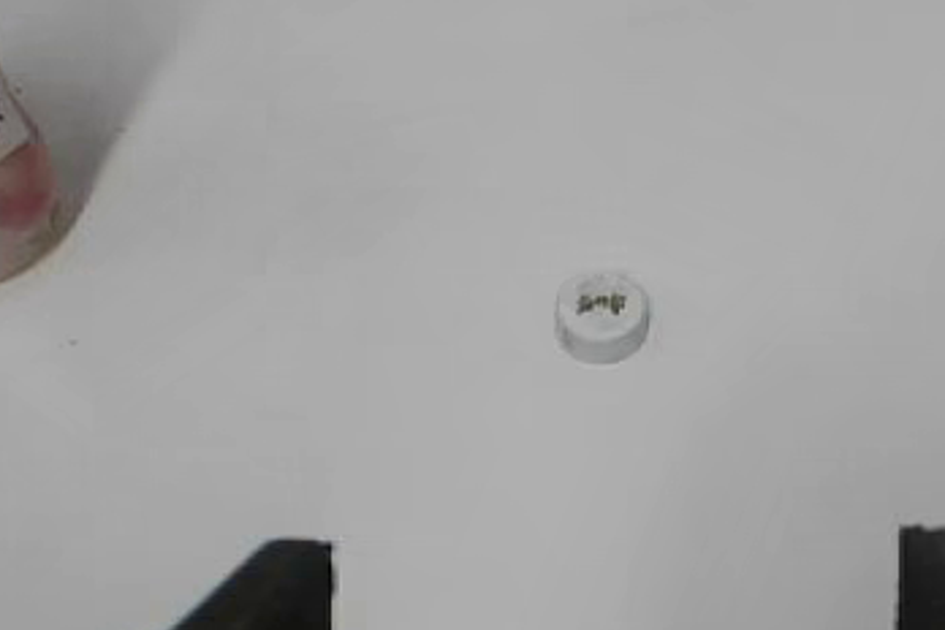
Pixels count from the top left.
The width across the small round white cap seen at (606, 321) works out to 1.2 inches.
